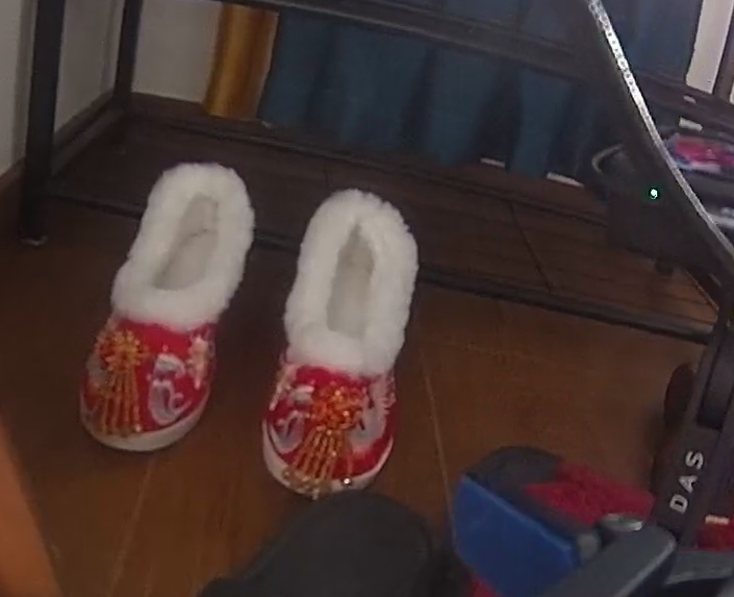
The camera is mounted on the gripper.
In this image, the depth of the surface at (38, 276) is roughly 0.603 m.
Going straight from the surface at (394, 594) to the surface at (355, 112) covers 0.658 m.
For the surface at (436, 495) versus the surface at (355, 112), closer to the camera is the surface at (436, 495).
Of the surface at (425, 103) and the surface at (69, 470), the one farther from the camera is the surface at (425, 103).
